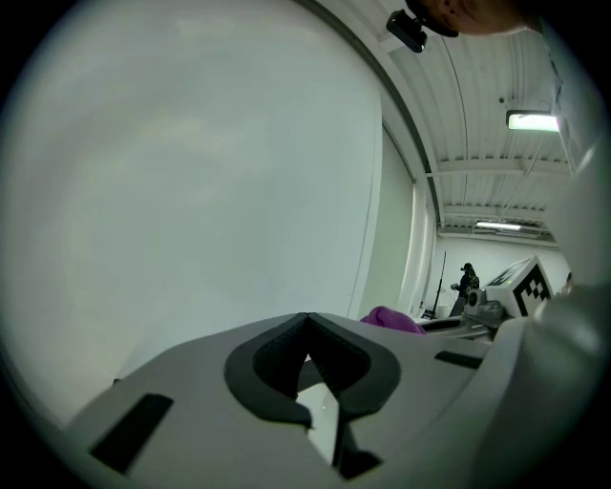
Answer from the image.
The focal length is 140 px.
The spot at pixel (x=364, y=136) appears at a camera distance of 588 millimetres.
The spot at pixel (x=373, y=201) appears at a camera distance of 659 millimetres.
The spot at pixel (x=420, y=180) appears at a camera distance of 1941 millimetres.
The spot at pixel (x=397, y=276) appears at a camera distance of 1615 millimetres.
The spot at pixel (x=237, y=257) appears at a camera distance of 297 millimetres.
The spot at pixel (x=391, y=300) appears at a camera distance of 1570 millimetres.
